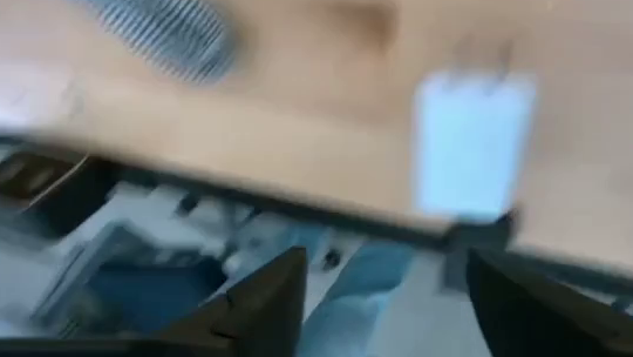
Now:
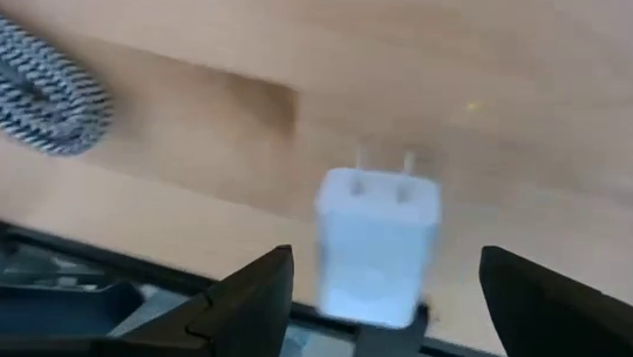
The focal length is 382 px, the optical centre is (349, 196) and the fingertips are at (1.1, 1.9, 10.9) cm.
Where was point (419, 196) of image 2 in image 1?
[508, 91]
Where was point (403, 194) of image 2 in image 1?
[493, 90]
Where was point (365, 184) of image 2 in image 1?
[459, 84]
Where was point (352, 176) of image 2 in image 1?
[448, 78]
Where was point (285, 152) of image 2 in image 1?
[383, 68]
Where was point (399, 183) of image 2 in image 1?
[489, 81]
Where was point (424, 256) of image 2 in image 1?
[514, 152]
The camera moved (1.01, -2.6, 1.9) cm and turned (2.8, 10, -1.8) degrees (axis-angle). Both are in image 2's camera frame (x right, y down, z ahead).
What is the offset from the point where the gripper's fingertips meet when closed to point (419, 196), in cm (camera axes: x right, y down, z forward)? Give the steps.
In image 1: (508, 91)
Lens distortion: small
Corrected for the turn = (508, 91) rotated by (-2.8, -10, 1.8) degrees = (436, 120)
Parallax in y = 120 - 196 = -76 px
Pixels from centre = 120 - 196 = -76 px
Depth = (focal length * move down - pixels from centre * move ahead) / parallax = (382 * (-2.6) - (-76) * 1.9) / (-76) = (-993.2 - (-144.4)) / (-76) = -848.8 / (-76) = 11.2 cm
Right of the camera = (x - centre x) * depth / focal length = (419 - 349) * 11.2 / 382 = 2.1 cm
Down from the camera = (y - centre y) * depth / focal length = (196 - 196) * 11.2 / 382 = 0.0 cm
From the fingertips = (right, down, depth) - fingertips = (2.1, 0.0, 11.2) - (1.1, 1.9, 10.9) = (1.0, -1.9, 0.3) cm
Between the fingers? maybe
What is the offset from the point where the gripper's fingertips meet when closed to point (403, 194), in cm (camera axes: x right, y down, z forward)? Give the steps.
In image 1: (493, 90)
Lens distortion: small
Corrected for the turn = (493, 90) rotated by (-2.8, -10, 1.8) degrees = (422, 118)
Parallax in y = 118 - 194 = -76 px
Pixels from centre = 118 - 196 = -78 px
Depth = (focal length * move down - pixels from centre * move ahead) / parallax = (382 * (-2.6) - (-78) * 1.9) / (-76) = (-993.2 - (-148.2)) / (-76) = -845 / (-76) = 11.1 cm
Right of the camera = (x - centre x) * depth / focal length = (403 - 349) * 11.1 / 382 = 1.6 cm
Down from the camera = (y - centre y) * depth / focal length = (194 - 196) * 11.1 / 382 = -0.1 cm
From the fingertips = (right, down, depth) - fingertips = (1.6, -0.1, 11.1) - (1.1, 1.9, 10.9) = (0.5, -2.0, 0.2) cm
Between the fingers? maybe
